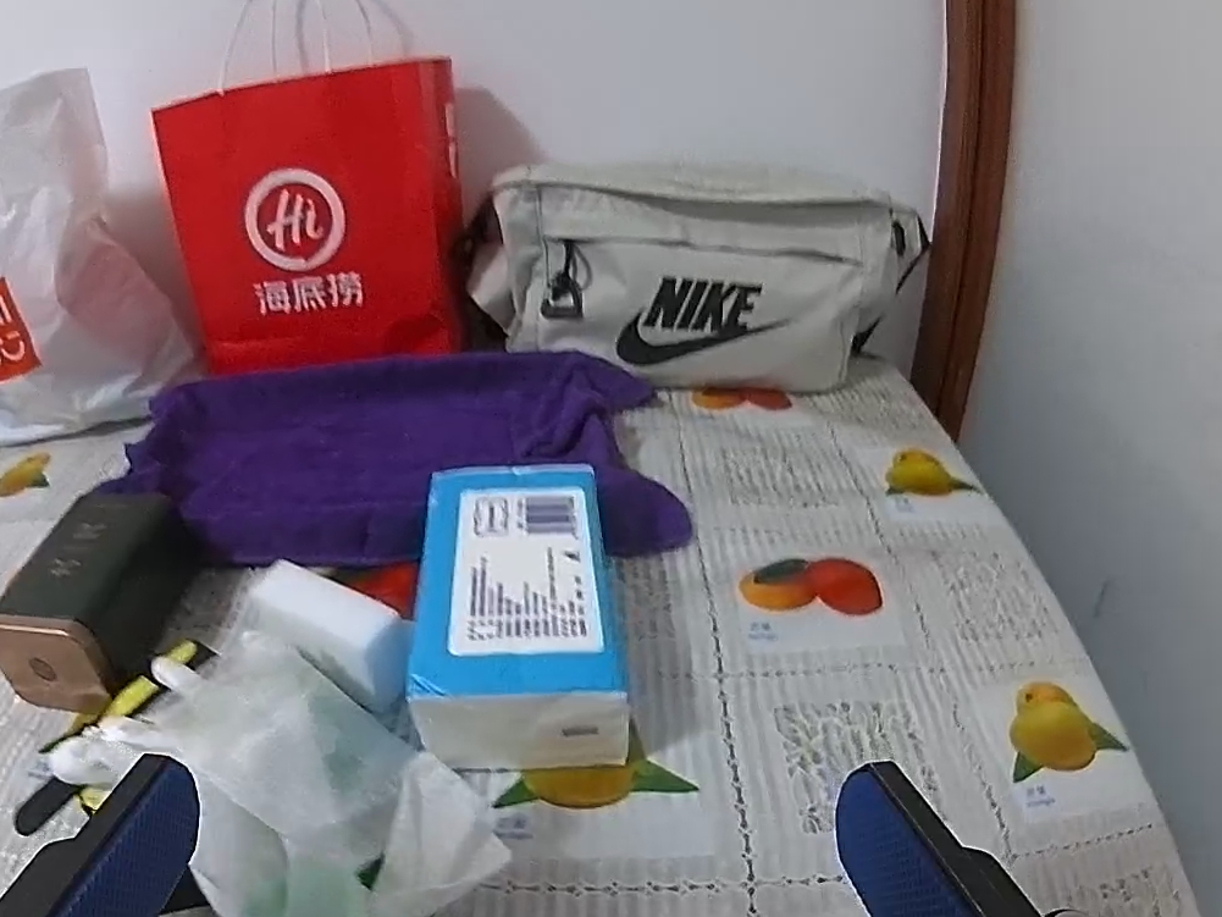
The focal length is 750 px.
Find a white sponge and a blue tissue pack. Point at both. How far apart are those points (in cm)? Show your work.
White sponge: at (327, 622), depth ~ 34.0 cm
Blue tissue pack: at (517, 616), depth ~ 32.2 cm
Difference across the image ~ 8.8 cm
Depth difference = 34.0 - 32.2 = 1.8 cm
Distance = sqrt(difference across the image**2 + depth difference**2) = sqrt(8.8**2 + 1.8**2) = 9.0 cm
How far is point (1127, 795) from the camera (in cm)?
26.9
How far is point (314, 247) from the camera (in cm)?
55.9
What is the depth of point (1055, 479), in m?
0.547
